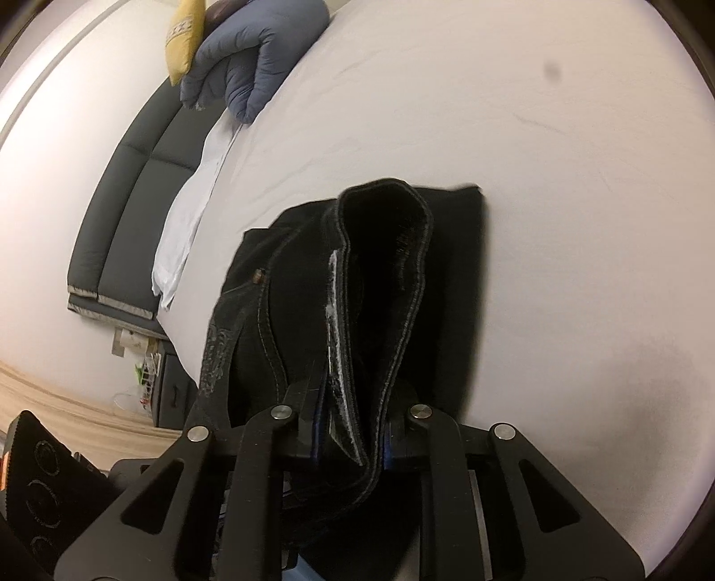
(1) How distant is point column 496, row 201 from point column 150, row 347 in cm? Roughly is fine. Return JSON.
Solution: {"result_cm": 179}
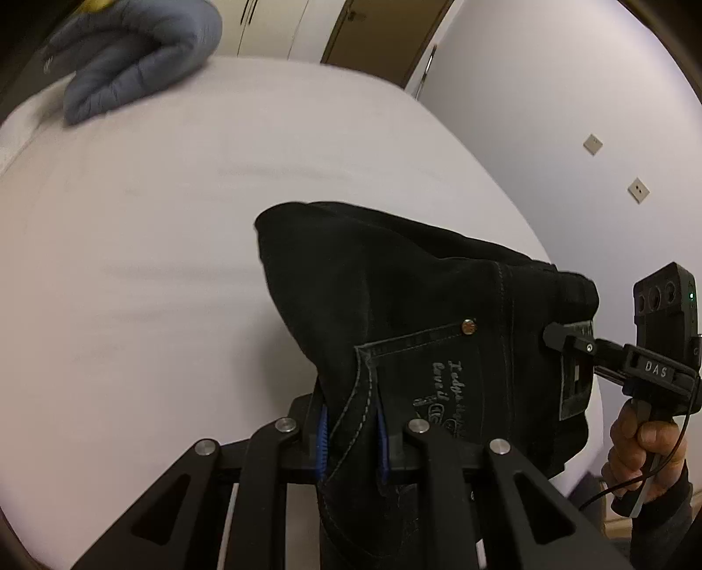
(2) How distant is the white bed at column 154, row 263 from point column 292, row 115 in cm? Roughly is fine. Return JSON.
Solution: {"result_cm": 43}
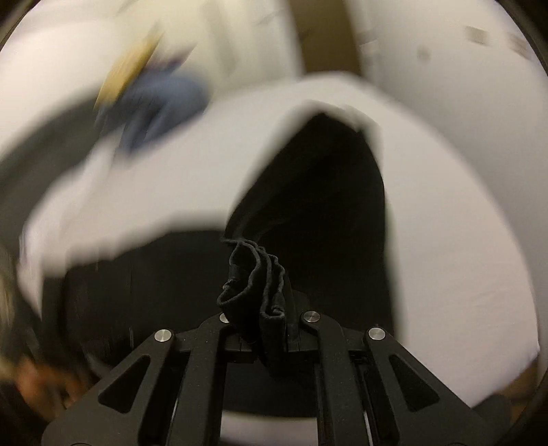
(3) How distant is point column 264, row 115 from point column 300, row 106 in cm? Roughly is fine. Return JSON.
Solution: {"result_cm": 14}
